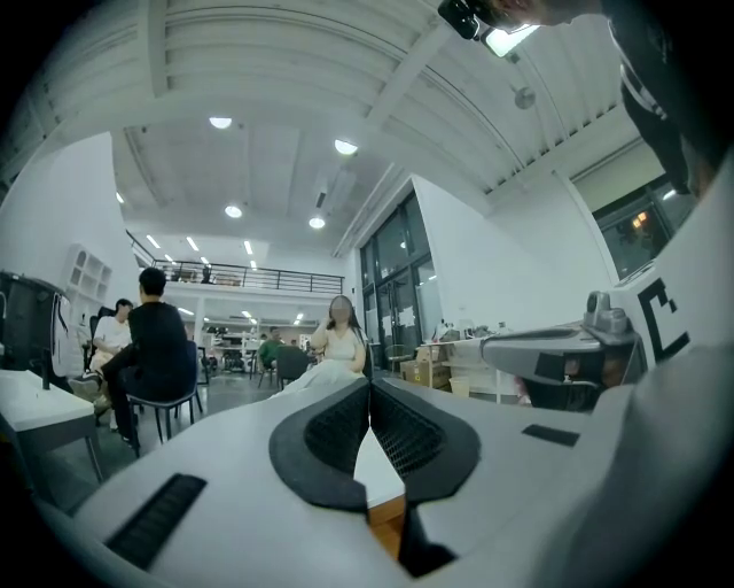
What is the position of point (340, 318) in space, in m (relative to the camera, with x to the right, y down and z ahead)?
(-0.221, 0.189, 1.360)

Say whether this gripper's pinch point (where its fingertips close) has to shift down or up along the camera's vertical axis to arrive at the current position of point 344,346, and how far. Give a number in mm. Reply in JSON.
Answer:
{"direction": "down", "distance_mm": 336}

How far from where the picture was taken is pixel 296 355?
1.85 m

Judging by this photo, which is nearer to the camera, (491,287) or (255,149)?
(491,287)

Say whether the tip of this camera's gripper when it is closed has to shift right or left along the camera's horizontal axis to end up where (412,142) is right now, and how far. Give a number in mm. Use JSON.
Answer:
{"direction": "right", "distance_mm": 400}

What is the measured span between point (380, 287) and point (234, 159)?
18.282ft

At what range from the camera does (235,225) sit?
498.6 centimetres

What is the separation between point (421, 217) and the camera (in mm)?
3900

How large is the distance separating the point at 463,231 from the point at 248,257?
255.87 inches

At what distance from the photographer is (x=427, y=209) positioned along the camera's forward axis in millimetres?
3174

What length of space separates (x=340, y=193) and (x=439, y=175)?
396.6cm

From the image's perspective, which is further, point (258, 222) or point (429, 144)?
point (258, 222)

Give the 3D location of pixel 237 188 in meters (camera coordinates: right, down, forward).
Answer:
(-4.032, -3.293, 4.169)

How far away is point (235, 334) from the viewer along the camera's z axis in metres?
4.61

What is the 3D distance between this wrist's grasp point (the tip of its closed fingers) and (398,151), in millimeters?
1818

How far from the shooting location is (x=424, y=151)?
134.8cm

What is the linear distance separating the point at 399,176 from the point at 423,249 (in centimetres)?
215.4

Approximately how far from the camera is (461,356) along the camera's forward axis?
7.367 ft

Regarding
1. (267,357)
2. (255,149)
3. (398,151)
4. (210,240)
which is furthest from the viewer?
(210,240)

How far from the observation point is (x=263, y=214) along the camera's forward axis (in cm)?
539.2

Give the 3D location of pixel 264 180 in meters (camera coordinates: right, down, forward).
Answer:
(-3.076, -3.391, 4.185)

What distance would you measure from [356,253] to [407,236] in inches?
100.23

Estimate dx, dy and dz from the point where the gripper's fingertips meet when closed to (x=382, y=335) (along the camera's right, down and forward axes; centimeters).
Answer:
(40.5, 111.6, 475.1)

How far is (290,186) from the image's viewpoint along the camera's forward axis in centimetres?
452.6

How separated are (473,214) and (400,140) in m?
1.73

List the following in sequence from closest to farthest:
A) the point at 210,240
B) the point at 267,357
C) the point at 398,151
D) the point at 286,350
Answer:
1. the point at 398,151
2. the point at 286,350
3. the point at 267,357
4. the point at 210,240

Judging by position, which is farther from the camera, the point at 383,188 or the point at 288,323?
the point at 288,323
